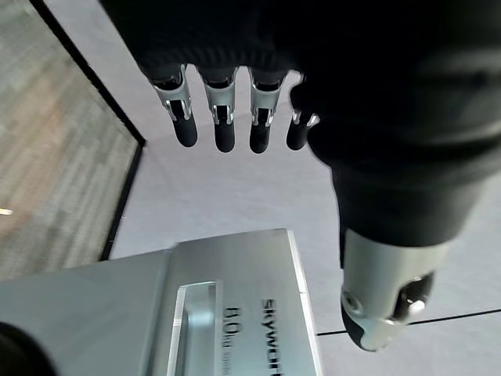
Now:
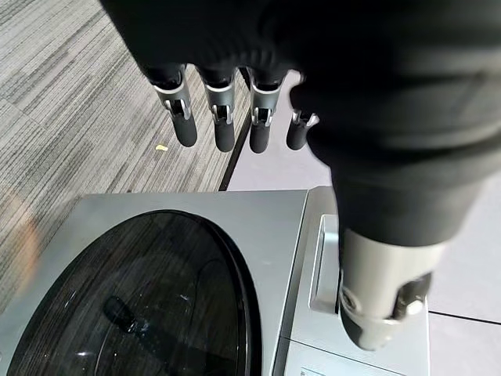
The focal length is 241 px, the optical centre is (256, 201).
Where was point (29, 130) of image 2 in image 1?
out of view
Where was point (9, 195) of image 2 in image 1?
out of view
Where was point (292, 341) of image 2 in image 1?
out of view
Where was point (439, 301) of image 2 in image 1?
hidden
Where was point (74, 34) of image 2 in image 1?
out of view
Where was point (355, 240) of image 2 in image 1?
on the gripper
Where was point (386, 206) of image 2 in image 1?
on the gripper
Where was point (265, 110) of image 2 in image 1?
on the gripper
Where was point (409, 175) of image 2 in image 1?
on the gripper
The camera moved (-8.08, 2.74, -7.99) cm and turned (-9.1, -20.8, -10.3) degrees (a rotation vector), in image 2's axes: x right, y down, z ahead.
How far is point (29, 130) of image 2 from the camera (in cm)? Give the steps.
Match in image 1: out of view, so can't triangulate
Depth by eye ≈ 57.8 cm
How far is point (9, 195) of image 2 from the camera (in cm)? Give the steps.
Match in image 1: out of view, so can't triangulate
Depth by eye ≈ 54.9 cm
